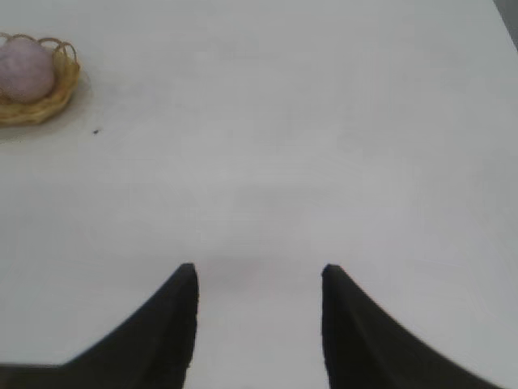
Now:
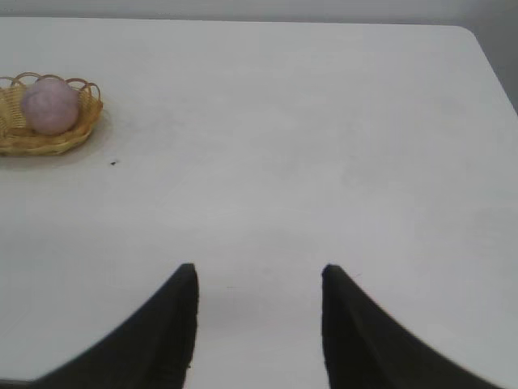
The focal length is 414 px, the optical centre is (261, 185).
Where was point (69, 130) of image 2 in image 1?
[45, 96]
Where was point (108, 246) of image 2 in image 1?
[95, 222]
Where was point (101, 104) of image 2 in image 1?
[78, 66]
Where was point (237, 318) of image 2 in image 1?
[233, 293]
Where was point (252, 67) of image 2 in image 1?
[240, 19]
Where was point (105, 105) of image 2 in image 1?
[83, 67]
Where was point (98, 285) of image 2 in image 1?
[87, 264]
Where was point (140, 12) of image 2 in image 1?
out of view
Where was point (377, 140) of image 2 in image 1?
[376, 97]
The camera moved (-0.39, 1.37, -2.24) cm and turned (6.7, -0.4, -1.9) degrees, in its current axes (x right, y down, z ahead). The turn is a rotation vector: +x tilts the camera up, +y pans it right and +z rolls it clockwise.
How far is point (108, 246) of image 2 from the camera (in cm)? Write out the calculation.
In image 1: (95, 222)
Lens distortion: small
With the camera's turn undone = (95, 222) rotated by (-6.7, 0.4, 1.9) degrees = (94, 266)
Disparity in y = 266 - 246 = 20 px
Pixels from centre = 266 - 185 = 81 px
Depth = (focal length × move down - pixels from centre × move ahead) / disparity = (414 × 1.37 - 81 × (-2.24)) / 20 = (567.18 - (-181.44)) / 20 = 748.62 / 20 = 37.4 cm
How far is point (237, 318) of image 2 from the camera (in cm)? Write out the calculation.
In image 1: (233, 293)
Lens distortion: small
With the camera's turn undone = (233, 293) rotated by (-6.7, 0.4, 1.9) degrees = (230, 346)
Disparity in y = 346 - 318 = 28 px
Pixels from centre = 346 - 185 = 161 px
Depth = (focal length × move down - pixels from centre × move ahead) / disparity = (414 × 1.37 - 161 × (-2.24)) / 28 = (567.18 - (-360.64)) / 28 = 927.82 / 28 = 33.1 cm
